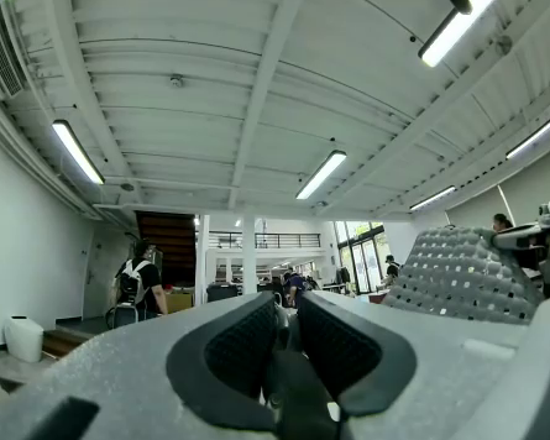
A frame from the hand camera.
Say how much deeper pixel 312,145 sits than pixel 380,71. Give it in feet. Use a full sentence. Subtracting the depth of pixel 380,71 from that of pixel 312,145 gives 3.2 ft.
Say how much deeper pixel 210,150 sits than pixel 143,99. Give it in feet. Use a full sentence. Subtracting the depth of pixel 143,99 from that of pixel 210,150 gives 2.7 ft.
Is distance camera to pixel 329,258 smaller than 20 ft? Yes
